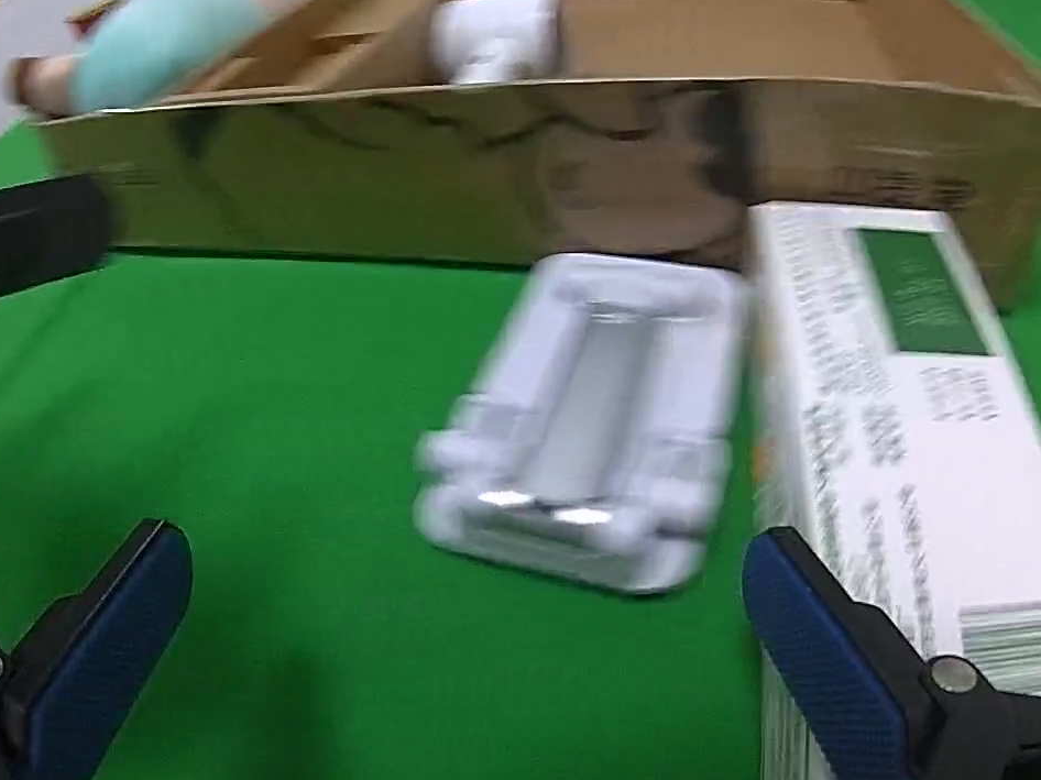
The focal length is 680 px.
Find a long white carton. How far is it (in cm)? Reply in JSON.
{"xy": [912, 447], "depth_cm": 12.3}
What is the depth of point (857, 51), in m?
0.364
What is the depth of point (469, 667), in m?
0.147
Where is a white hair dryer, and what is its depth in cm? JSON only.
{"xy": [499, 35], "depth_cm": 29.9}
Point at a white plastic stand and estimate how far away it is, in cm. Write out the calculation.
Location: (593, 426)
Opposite edges: (465, 394), (728, 441)
Apparent span = √((728 − 465)² + (441 − 394)²) = 267 px
Actual span ≈ 7.0 cm
Distance from the camera = focal length × actual span ÷ apparent span = 680 × 7.0 ÷ 267 = 17.8 cm
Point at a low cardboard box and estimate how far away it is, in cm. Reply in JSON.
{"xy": [844, 161], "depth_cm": 17.4}
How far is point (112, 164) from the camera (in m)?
0.264
